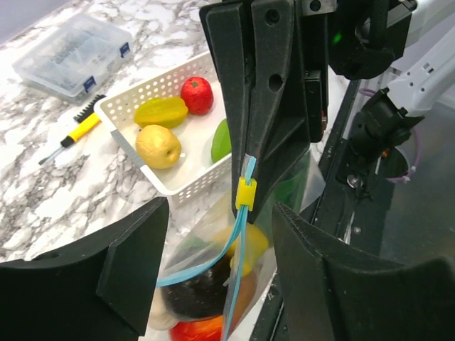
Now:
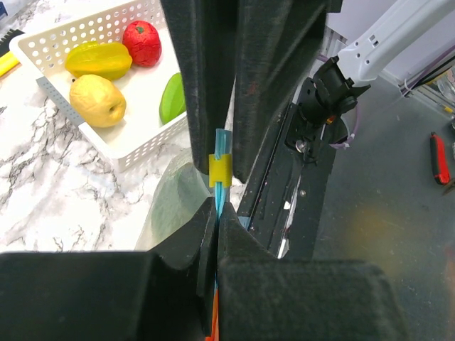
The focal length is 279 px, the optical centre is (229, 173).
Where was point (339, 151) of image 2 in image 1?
[398, 186]
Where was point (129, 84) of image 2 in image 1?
[186, 130]
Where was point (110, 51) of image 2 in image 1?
[170, 104]
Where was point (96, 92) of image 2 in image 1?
[156, 139]
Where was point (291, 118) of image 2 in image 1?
[341, 154]
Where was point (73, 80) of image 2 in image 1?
[140, 130]
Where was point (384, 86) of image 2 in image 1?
[451, 114]
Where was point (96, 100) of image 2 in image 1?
[156, 145]
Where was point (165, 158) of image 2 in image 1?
[215, 196]
